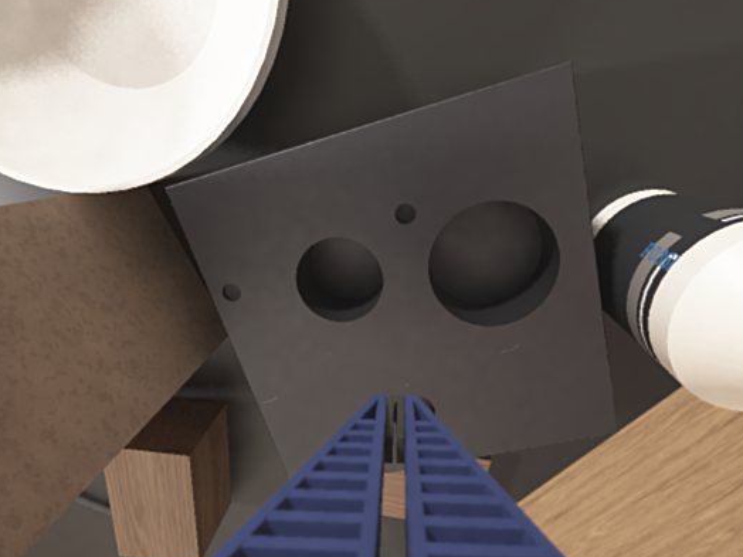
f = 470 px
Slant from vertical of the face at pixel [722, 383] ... 36°
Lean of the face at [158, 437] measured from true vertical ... 0°
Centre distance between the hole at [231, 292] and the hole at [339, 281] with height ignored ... 2 inches
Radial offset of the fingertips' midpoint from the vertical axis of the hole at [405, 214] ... 2 inches
